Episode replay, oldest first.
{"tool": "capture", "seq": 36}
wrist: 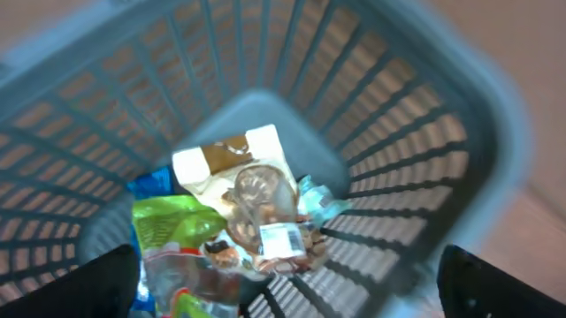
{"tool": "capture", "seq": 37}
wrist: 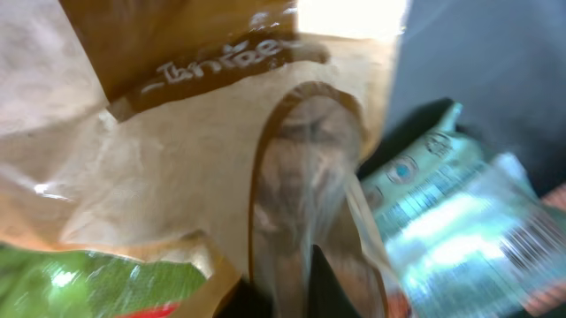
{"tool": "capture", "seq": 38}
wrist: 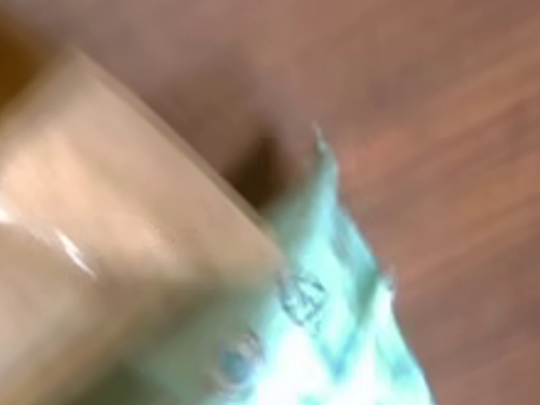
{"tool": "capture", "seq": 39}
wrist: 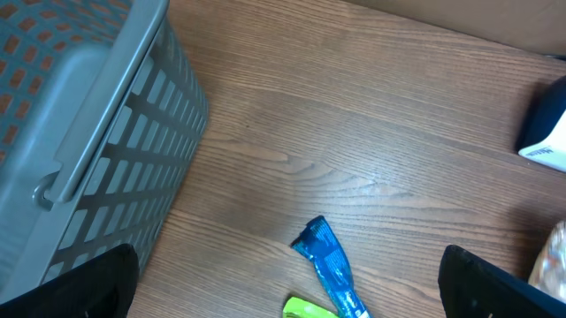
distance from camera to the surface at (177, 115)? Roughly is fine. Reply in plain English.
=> The camera sees the surface at (177, 115) at a depth of 0.30m.
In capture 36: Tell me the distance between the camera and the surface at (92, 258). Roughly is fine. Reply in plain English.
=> The z-distance from the camera to the surface at (92, 258) is 0.37m.
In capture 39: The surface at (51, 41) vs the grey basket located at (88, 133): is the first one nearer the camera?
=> No
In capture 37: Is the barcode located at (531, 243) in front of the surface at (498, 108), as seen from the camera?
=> Yes
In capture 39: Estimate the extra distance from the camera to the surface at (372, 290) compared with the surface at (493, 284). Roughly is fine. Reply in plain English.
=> Relative to the camera, the surface at (372, 290) is deeper than the surface at (493, 284) by 0.33m.
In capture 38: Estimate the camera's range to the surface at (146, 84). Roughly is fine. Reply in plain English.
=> The depth of the surface at (146, 84) is 0.16m.
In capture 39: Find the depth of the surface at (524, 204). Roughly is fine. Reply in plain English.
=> From where the picture was taken, the surface at (524, 204) is about 0.41m away.
